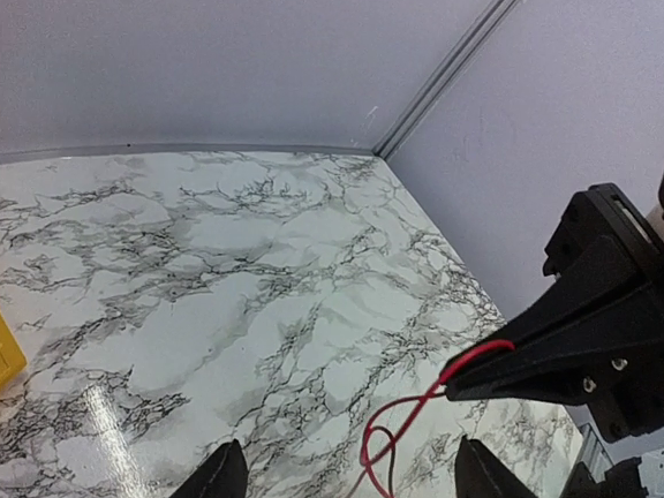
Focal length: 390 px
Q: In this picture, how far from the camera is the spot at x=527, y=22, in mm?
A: 587 mm
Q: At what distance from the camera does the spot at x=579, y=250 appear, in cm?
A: 14.3 cm
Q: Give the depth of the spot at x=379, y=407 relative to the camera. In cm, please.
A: 40.2 cm
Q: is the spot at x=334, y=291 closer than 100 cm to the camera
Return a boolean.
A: true
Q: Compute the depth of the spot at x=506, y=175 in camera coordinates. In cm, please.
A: 67.6 cm
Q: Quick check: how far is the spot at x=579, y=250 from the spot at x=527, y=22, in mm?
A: 671 mm
